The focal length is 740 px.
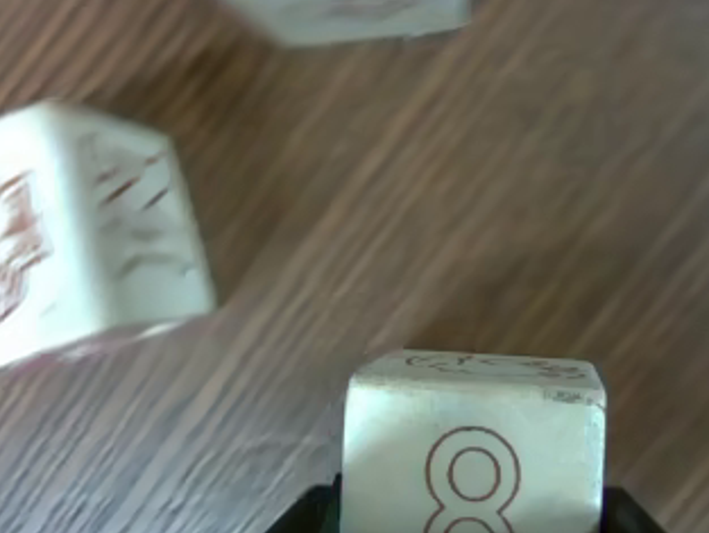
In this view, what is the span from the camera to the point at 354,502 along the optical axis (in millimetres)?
87

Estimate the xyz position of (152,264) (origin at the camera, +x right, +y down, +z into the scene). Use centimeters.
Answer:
(-2.8, 0.0, 10.9)

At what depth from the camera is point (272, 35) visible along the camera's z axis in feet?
0.372

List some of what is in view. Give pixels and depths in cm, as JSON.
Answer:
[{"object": "red cube", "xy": [35, 243], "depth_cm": 9.8}]

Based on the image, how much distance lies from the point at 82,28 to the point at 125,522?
0.271 ft

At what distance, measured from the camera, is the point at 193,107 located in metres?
0.124

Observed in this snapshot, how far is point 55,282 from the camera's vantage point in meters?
0.097

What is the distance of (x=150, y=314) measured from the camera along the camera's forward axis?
0.342ft

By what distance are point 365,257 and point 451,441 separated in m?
0.040

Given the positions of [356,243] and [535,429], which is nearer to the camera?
[535,429]

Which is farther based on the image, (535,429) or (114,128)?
(114,128)

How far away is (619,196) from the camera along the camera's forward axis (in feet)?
0.346

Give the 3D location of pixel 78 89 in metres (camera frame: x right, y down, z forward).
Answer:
(-0.045, -0.030, 0.130)

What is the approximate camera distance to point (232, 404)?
12.3 cm

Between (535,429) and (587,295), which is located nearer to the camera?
(535,429)

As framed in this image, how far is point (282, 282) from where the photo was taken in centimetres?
12.1

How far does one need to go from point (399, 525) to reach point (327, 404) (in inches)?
1.40

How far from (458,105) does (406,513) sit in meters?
0.061
